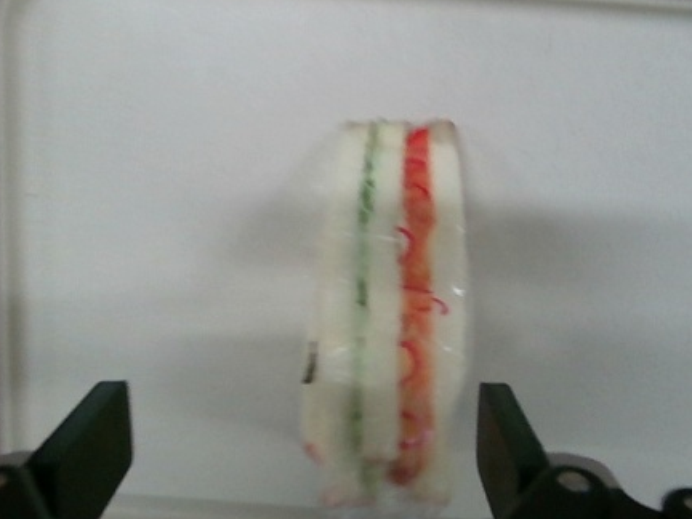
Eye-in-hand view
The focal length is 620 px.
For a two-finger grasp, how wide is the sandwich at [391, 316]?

About 5.6 centimetres

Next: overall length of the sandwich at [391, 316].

About 14.7 centimetres

